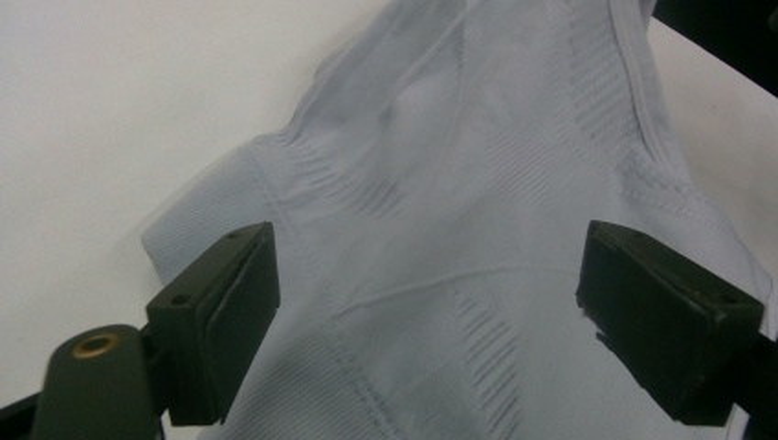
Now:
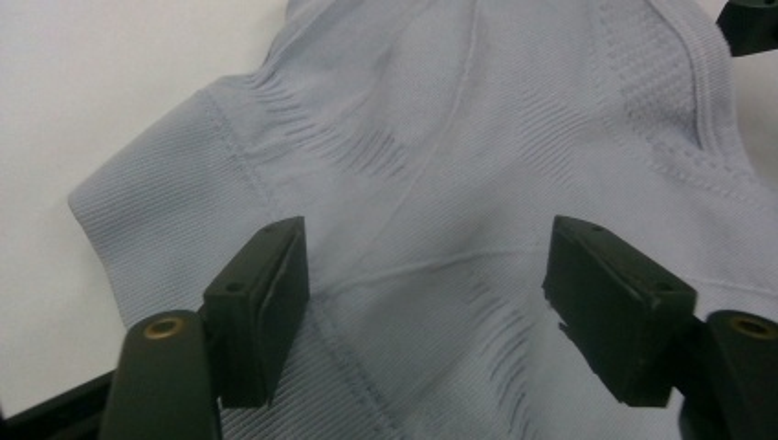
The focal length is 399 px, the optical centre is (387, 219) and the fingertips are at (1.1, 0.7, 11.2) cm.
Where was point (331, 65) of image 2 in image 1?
[344, 121]
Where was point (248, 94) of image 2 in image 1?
[280, 151]
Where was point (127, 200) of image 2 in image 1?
[186, 240]
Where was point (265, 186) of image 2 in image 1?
[293, 227]
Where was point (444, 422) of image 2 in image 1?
[430, 419]
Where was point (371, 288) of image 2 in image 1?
[370, 308]
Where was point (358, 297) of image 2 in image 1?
[359, 316]
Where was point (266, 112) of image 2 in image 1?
[295, 165]
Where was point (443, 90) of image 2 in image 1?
[434, 135]
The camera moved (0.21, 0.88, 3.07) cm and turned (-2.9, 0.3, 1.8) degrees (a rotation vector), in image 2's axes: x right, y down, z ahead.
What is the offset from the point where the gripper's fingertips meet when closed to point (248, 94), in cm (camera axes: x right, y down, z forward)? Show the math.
Same point in image 1: (280, 151)
Lens distortion: small
Corrected for the turn = (280, 151) rotated by (2.9, -0.3, -1.8) degrees = (274, 133)
Shift in y = 133 − 94 = 39 px
Pixels from centre = 133 − 219 = -86 px
Depth = (focal length × move down − pixels from centre × move ahead) / shift = (399 × 0.88 − (-86) × 3.07) / 39 = (351.12 − (-264.02)) / 39 = 615.14 / 39 = 15.8 cm
Right of the camera = (x − centre x) × depth / focal length = (248 − 387) × 15.8 / 399 = -5.5 cm
Down from the camera = (y − centre y) × depth / focal length = (94 − 219) × 15.8 / 399 = -4.9 cm
Offset = (right, down, depth) − fingertips = (-5.5, -4.9, 15.8) − (1.1, 0.7, 11.2) = (-6.6, -5.6, 4.6) cm
Between the fingers? no
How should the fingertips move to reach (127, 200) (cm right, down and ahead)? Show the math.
Same point in image 1: (186, 240)
Lens distortion: small
Corrected for the turn = (186, 240) rotated by (2.9, -0.3, -1.8) degrees = (184, 226)
Shift in x = 184 − 127 = 57 px
Pixels from centre = 184 − 387 = -203 px
Depth = (focal length × move right − pixels from centre × move ahead) / shift = (399 × 0.21 − (-203) × 3.07) / 57 = (83.79 − (-623.21)) / 57 = 707 / 57 = 12.4 cm
Right of the camera = (x − centre x) × depth / focal length = (127 − 387) × 12.4 / 399 = -8.1 cm
Down from the camera = (y − centre y) × depth / focal length = (200 − 219) × 12.4 / 399 = -0.6 cm
Offset = (right, down, depth) − fingertips = (-8.1, -0.6, 12.4) − (1.1, 0.7, 11.2) = (-9.2, -1.3, 1.2) cm
Between the fingers? no
